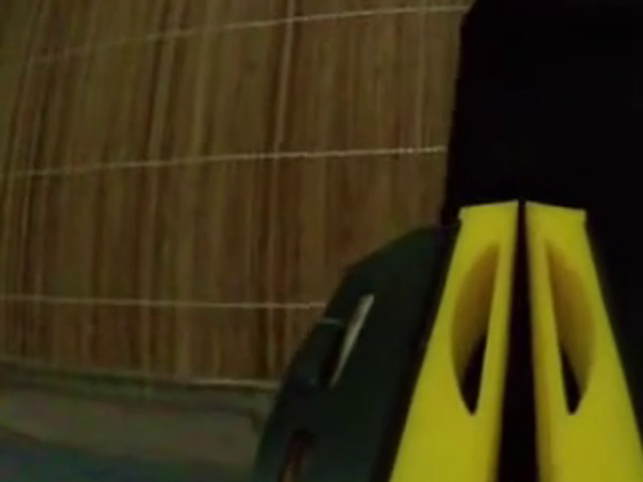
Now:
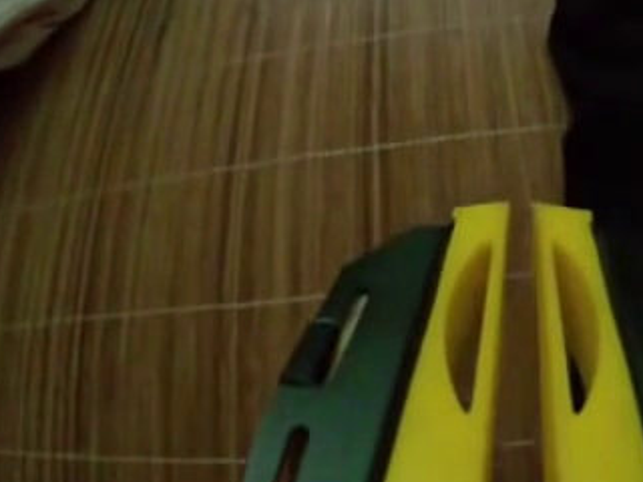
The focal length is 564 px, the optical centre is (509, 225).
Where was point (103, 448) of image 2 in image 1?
[46, 290]
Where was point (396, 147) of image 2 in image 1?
[310, 20]
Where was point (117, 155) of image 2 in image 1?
[68, 22]
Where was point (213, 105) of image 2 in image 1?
out of view
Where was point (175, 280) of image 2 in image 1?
[110, 138]
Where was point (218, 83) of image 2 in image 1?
out of view
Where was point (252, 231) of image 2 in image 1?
[176, 95]
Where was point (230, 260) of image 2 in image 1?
[155, 121]
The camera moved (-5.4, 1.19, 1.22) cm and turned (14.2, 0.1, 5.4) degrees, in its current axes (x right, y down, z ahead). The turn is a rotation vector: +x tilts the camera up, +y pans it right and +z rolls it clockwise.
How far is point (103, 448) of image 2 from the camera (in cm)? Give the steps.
In image 1: (46, 290)
Lens distortion: too large to triangulate
Depth by eye: about 21.8 cm
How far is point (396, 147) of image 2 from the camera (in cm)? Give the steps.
In image 1: (310, 20)
Lens distortion: too large to triangulate
Depth by eye: about 27.2 cm
